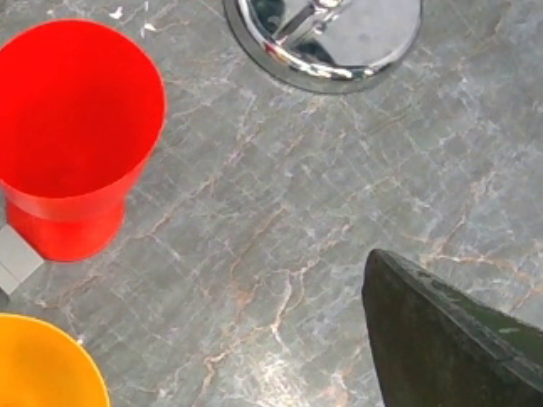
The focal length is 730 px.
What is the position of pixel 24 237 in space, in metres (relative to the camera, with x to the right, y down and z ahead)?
(-0.151, 0.021, 0.426)

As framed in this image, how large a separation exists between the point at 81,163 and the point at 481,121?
31.7 cm

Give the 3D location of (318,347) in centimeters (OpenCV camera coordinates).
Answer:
(2.7, 9.1, 47.4)

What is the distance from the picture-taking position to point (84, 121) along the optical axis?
351mm

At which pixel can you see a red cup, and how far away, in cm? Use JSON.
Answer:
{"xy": [68, 125], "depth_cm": 35.2}

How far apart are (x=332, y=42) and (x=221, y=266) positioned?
17.6cm

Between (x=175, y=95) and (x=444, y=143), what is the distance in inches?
7.70

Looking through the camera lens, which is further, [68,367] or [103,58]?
[103,58]

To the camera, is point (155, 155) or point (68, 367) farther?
point (155, 155)

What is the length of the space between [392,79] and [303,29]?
79mm

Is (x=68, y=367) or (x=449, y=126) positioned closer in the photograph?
(x=68, y=367)

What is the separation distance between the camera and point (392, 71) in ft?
1.777

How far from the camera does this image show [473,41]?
1.877ft

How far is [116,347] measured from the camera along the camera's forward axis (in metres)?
0.439

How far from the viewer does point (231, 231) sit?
478 mm

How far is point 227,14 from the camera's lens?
0.518m

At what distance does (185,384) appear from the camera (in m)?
0.445

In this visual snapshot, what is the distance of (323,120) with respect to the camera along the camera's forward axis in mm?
519
